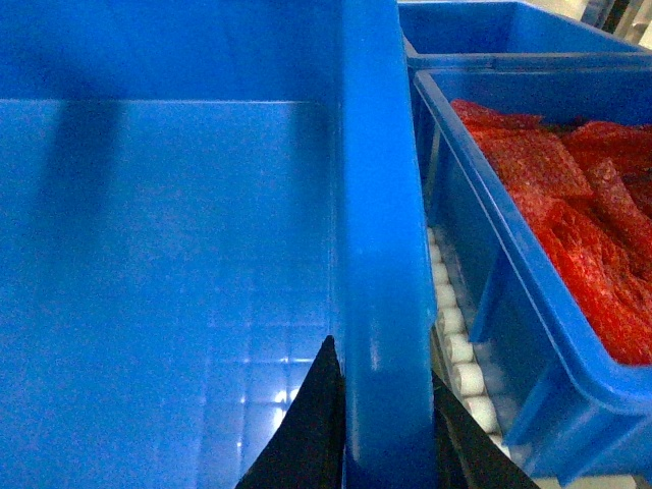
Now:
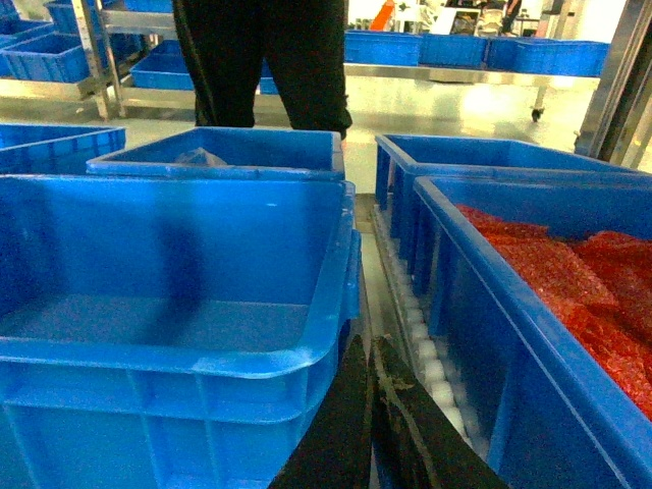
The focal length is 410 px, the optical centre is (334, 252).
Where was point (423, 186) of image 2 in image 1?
[422, 83]
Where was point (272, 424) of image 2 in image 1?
hidden
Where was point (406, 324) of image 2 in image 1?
hidden
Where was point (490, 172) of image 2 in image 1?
[490, 61]
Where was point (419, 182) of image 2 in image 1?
[418, 78]
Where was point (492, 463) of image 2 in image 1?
[476, 329]
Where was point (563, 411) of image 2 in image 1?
[529, 301]
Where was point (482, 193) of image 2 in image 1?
[481, 83]
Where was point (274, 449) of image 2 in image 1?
hidden
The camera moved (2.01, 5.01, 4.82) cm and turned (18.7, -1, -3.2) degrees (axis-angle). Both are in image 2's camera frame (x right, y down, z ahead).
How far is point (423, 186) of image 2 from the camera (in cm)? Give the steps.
In image 1: (422, 83)
Lens distortion: small
With the camera's turn undone = (422, 83) rotated by (-18.7, 1, 3.2) degrees = (428, 230)
Shift in y = 230 - 186 = 44 px
Pixels from centre = 230 - 252 = -22 px
Depth = (focal length · move down - pixels from centre · move ahead) / shift = (410 · 5.01 - (-22) · 4.82) / 44 = (2054.1 - (-106.04)) / 44 = 2160.14 / 44 = 49.1 cm
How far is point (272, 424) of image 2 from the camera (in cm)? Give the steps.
In image 1: hidden, so can't triangulate
Estimated depth ≈ 17.6 cm
